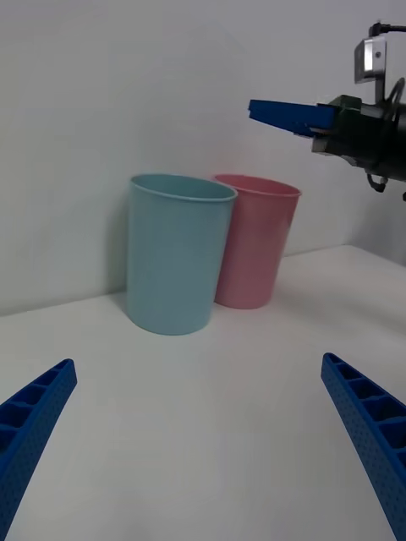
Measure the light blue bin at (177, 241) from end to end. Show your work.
Physical size: about 26.5 cm
Opposite edges: (165, 334), (185, 176)
Apparent size = sqrt((185 - 165)^2 + (334 - 176)^2) = 159 px
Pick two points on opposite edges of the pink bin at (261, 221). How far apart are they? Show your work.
Physical size: about 24.5 cm
Opposite edges: (257, 177), (257, 307)
Apparent size = 307 - 177 = 130 px
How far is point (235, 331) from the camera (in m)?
0.527
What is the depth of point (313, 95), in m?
0.703
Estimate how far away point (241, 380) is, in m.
0.425
